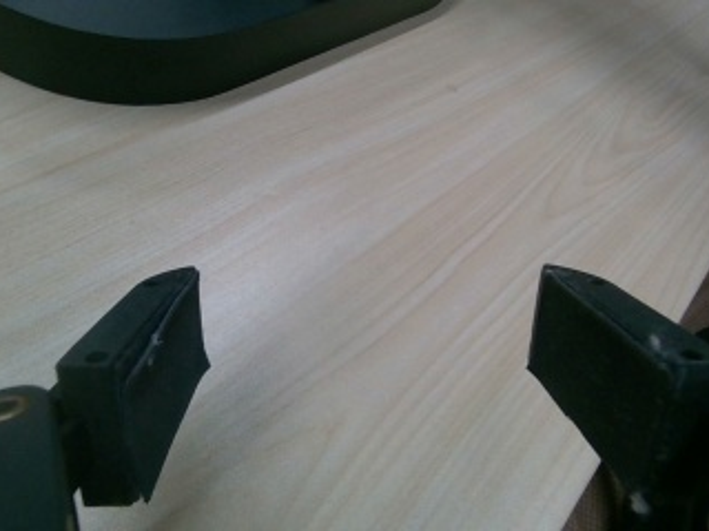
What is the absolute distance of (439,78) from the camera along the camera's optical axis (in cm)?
24.9

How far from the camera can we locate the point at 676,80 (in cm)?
34.1

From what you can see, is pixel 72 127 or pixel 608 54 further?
pixel 608 54

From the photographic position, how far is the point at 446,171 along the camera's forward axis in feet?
0.708

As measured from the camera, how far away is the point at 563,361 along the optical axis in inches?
3.58

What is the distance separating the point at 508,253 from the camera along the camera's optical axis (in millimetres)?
203

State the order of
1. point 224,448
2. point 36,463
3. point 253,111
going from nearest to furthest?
1. point 36,463
2. point 224,448
3. point 253,111

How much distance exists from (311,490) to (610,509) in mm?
108

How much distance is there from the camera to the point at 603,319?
0.080 meters

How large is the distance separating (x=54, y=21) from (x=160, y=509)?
0.486ft

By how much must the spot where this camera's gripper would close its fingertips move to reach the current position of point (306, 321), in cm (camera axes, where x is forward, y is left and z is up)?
(4.3, 1.7, -1.1)

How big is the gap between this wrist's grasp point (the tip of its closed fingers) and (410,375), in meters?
0.057

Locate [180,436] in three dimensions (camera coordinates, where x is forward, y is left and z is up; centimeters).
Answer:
(12.7, 4.7, -4.7)

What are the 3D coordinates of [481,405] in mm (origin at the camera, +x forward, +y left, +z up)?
(164, -42, -47)

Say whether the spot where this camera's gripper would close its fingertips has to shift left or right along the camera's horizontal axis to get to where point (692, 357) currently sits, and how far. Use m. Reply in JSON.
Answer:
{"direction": "right", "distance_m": 0.045}

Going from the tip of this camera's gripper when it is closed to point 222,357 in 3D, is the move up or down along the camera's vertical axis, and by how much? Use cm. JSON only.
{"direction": "down", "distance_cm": 2.0}

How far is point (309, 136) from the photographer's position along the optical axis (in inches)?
7.80

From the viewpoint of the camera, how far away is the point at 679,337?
0.074 m

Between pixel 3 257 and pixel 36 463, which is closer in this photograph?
pixel 36 463

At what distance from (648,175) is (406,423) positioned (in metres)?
0.207

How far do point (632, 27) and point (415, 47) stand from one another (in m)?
0.208

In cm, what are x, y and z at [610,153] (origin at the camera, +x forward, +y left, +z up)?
(26.7, -13.7, 6.0)

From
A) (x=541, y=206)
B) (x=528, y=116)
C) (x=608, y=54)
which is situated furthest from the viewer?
(x=608, y=54)

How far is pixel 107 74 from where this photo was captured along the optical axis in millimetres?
160

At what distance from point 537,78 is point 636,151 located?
68 mm

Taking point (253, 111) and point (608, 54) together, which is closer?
point (253, 111)

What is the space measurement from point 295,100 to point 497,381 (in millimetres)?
139
